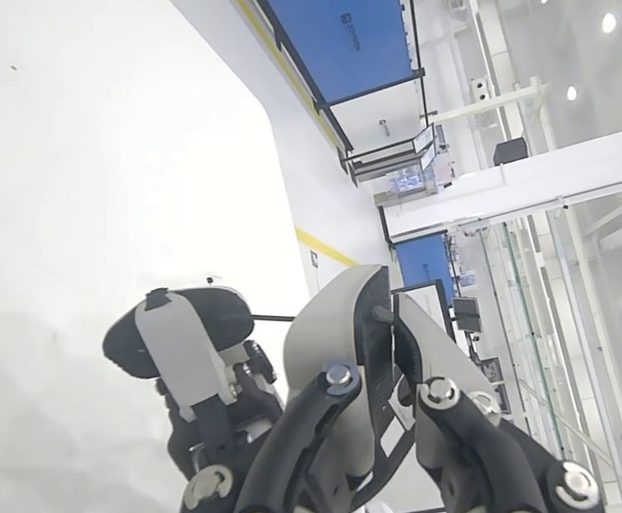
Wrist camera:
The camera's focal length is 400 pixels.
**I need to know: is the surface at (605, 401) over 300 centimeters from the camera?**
yes

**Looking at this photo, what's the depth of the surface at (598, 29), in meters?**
3.52 meters

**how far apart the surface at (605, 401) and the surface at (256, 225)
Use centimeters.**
541 centimeters

